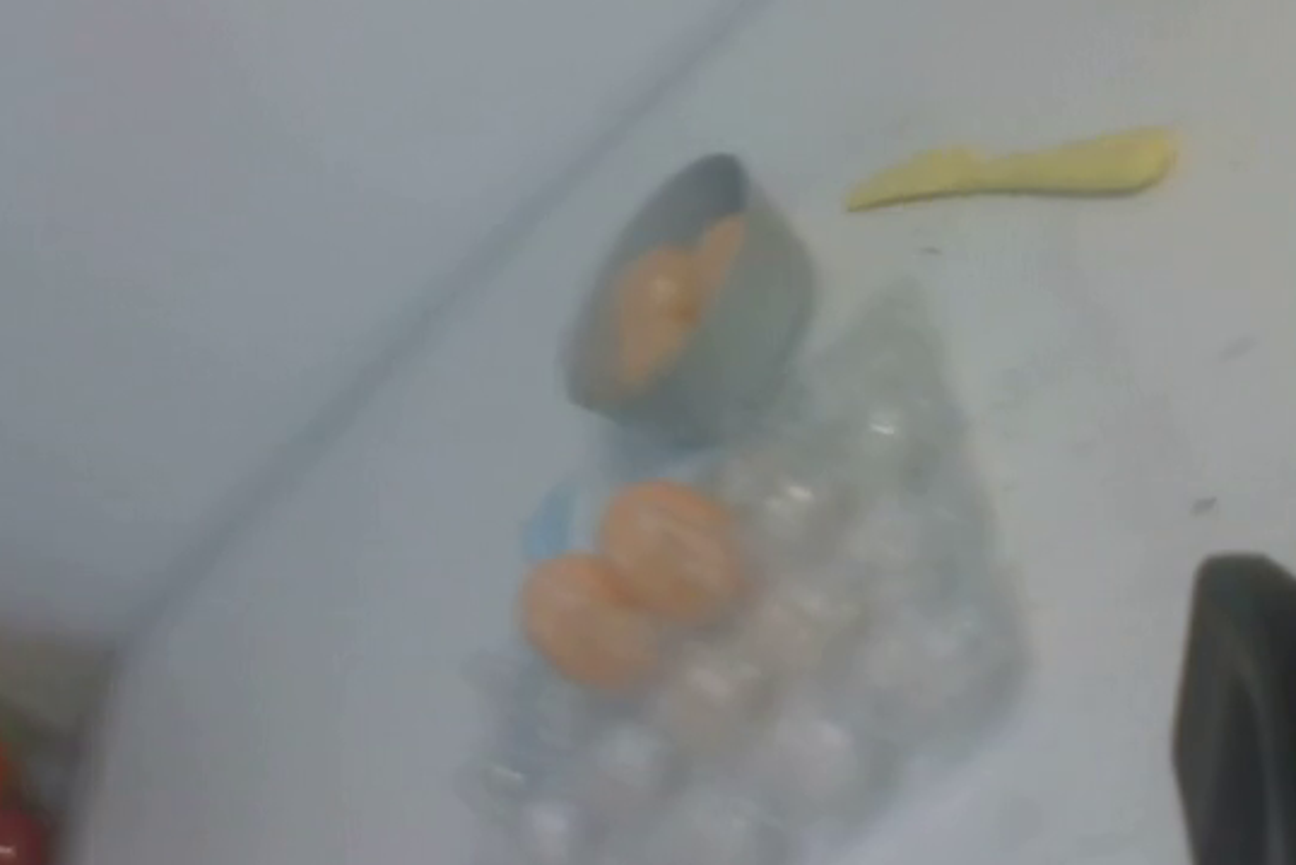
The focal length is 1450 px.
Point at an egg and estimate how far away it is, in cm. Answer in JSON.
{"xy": [666, 536], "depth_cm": 48.9}
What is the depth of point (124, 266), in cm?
91.4
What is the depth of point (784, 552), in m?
0.468
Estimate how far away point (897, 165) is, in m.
0.560
